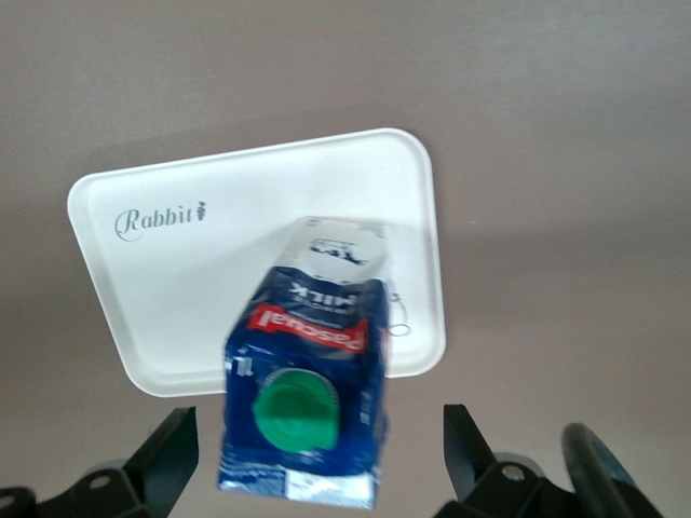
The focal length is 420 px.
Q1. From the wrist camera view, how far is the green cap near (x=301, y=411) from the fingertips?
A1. 7 millimeters

